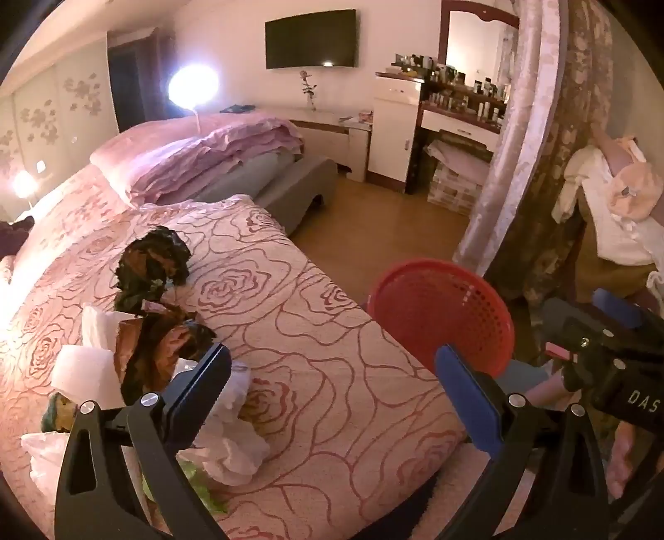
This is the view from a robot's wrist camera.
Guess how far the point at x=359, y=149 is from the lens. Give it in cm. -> Looks like 155.3cm.
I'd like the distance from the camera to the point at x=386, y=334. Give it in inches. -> It's roughly 9.0in from the lens.
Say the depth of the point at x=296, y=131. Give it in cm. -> 113.6cm.
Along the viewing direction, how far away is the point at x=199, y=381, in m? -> 0.075m, roughly.
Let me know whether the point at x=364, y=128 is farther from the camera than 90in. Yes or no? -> No.
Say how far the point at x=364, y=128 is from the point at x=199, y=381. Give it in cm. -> Just about 169.3cm.
